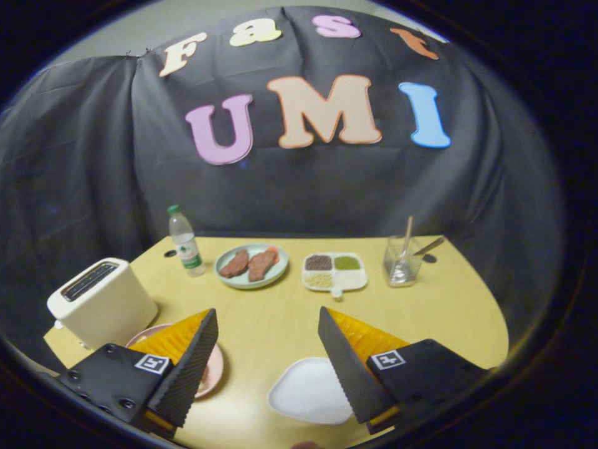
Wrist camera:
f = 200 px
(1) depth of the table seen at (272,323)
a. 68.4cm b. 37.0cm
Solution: b
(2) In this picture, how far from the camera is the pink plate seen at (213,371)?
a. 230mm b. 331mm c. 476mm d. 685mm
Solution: a
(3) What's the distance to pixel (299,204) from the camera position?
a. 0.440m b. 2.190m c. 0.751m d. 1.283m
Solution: c
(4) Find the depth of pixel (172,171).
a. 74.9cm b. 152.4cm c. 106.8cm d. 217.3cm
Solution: a
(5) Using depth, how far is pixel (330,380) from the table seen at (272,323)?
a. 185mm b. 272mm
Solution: a
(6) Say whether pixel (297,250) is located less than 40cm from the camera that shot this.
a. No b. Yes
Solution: a
